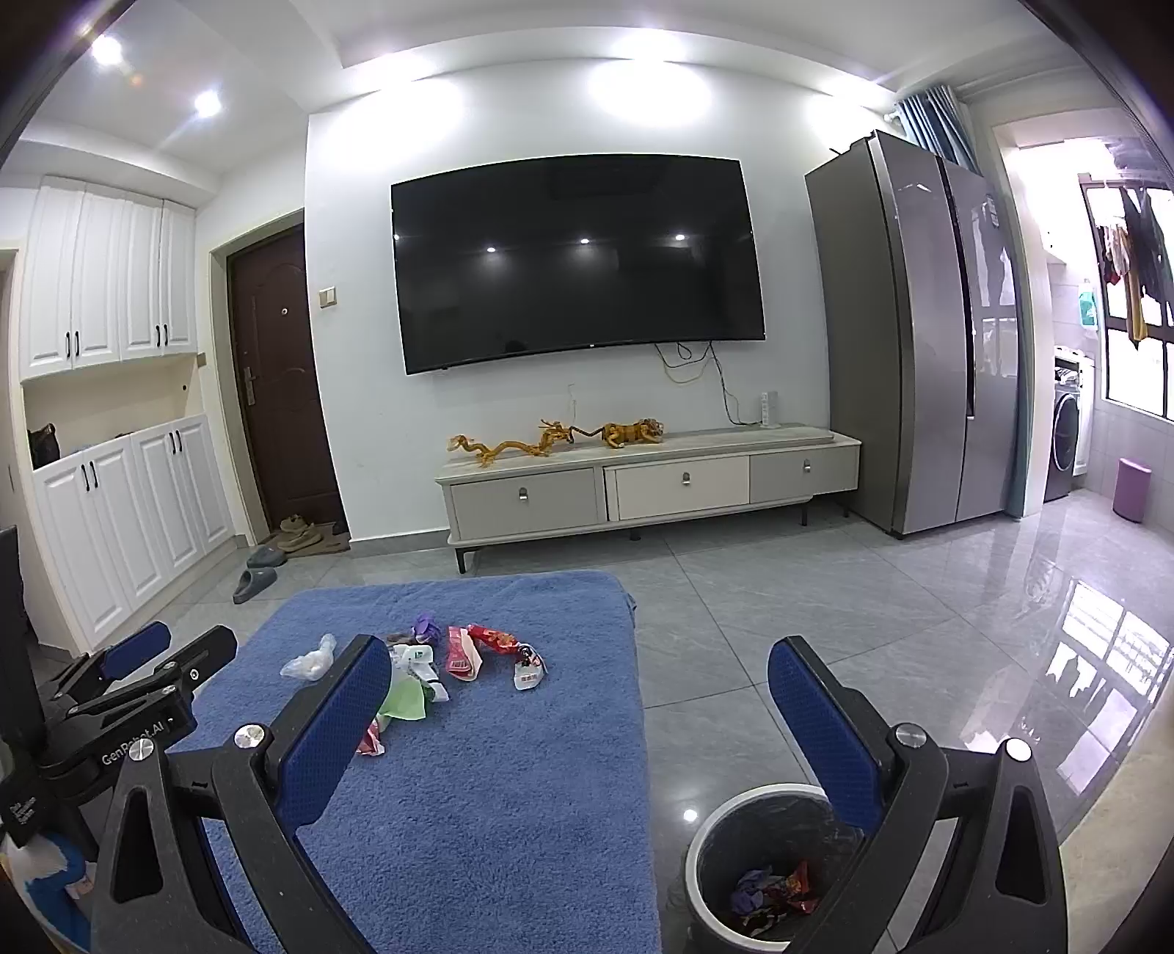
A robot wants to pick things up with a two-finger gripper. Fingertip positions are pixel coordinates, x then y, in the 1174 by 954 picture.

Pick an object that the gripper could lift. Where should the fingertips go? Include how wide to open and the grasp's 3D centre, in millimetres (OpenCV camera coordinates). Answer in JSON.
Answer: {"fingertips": [[510, 667], [554, 665]], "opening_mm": 51, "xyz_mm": [-53, 172, 482]}

